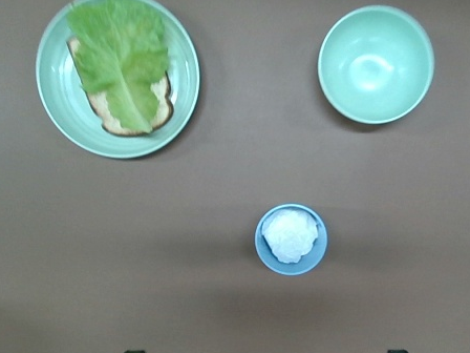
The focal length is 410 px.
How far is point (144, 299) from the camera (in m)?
0.552
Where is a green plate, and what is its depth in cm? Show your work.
Position in the image: (58, 82)
Edges: (57, 13), (177, 134)
Size in the image = sqrt((177 - 57)^2 + (134 - 13)^2) = 170 px
Physical size: about 20.4 cm
Distance from the camera = focal length * physical size / size in the image = 410 * 20.4 / 170 = 49.2 cm
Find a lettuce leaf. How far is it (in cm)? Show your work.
Position in the image: (121, 58)
Edges: (78, 73), (168, 57)
Size in the image = sqrt((168 - 78)^2 + (73 - 57)^2) = 91 px
Physical size: about 11.3 cm
Distance from the camera = focal length * physical size / size in the image = 410 * 11.3 / 91 = 50.9 cm
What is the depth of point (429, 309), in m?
0.562
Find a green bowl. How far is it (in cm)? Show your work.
Position in the image: (376, 56)
Edges: (334, 106), (417, 22)
Size in the image = sqrt((417 - 334)^2 + (106 - 22)^2) = 118 px
Physical size: about 13.8 cm
Distance from the camera = focal length * physical size / size in the image = 410 * 13.8 / 118 = 47.9 cm
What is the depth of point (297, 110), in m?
0.530
